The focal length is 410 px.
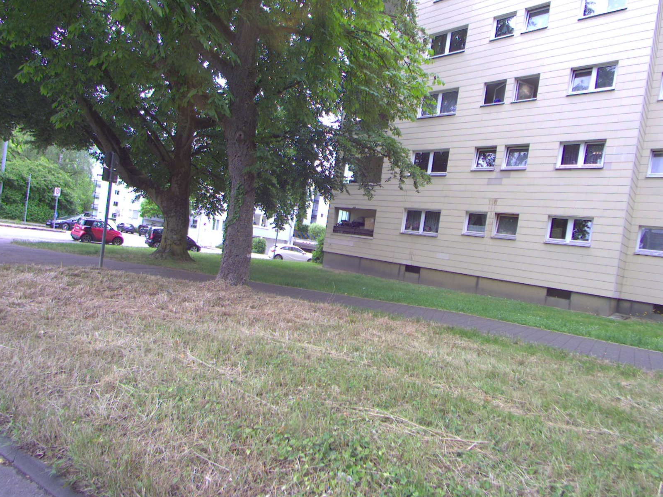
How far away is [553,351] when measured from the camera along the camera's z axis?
6464 mm

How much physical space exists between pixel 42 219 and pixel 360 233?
1351 inches

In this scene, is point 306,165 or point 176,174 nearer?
point 306,165

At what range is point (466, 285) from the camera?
17073 millimetres

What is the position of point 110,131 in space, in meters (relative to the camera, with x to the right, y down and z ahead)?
(-8.20, -4.16, 15.27)

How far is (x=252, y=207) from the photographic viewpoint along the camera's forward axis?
802 cm

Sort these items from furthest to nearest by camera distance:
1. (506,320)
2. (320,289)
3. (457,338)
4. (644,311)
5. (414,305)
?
(644,311)
(320,289)
(414,305)
(506,320)
(457,338)

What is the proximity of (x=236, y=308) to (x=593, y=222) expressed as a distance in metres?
13.3

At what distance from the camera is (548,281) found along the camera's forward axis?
14972 mm

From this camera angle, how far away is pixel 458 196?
58.0 ft

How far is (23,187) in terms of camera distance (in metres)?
37.8

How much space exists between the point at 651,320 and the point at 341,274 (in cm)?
1158

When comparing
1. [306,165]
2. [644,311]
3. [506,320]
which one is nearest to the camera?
[506,320]

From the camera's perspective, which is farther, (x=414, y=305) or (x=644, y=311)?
(x=644, y=311)

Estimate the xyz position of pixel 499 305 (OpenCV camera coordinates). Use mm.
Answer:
(5500, 1813, 13334)

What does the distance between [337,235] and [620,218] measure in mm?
12540

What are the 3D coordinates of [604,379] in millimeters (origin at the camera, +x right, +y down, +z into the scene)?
(3447, 1593, 5132)

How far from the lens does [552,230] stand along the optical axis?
1542 centimetres

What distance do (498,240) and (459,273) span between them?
206 centimetres

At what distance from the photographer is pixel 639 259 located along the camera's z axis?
14490 mm

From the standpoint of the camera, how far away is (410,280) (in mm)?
18899

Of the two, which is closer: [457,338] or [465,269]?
[457,338]

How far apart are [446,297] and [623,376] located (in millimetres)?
8365
